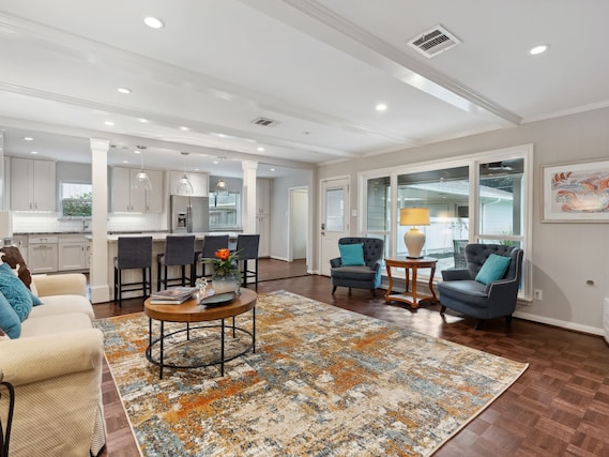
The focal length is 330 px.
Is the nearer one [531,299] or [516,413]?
[516,413]

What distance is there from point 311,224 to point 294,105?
381cm

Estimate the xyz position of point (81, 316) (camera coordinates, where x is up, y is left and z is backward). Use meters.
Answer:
(-0.66, 1.68, -2.52)

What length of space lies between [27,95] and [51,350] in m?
3.08

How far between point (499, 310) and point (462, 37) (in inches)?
108

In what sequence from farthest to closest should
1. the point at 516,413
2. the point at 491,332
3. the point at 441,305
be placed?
the point at 441,305
the point at 491,332
the point at 516,413

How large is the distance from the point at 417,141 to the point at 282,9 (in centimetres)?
381

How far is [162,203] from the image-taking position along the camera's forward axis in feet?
26.4

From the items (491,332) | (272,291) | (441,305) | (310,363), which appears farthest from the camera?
(272,291)

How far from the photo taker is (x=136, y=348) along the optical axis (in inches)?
119

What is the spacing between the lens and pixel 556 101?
341 cm

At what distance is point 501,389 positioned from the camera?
7.53ft

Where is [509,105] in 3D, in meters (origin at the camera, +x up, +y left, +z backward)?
(1.36, -2.27, -3.58)

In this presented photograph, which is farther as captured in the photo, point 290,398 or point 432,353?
point 432,353

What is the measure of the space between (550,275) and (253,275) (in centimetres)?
455

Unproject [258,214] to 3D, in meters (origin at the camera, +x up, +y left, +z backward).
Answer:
(0.41, 1.35, -9.70)

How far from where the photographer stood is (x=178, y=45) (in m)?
2.46

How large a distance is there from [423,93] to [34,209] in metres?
7.59

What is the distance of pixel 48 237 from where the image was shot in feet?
22.1

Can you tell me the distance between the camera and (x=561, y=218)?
3.69 meters

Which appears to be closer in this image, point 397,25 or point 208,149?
point 397,25

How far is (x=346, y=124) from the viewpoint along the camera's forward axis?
4323mm

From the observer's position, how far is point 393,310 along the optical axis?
4.31 m
